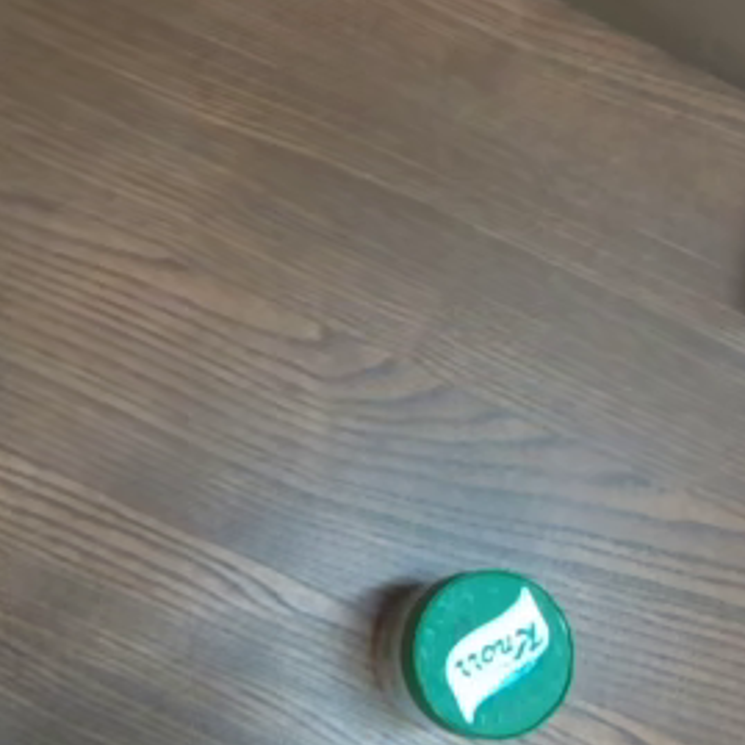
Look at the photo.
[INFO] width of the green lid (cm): 7
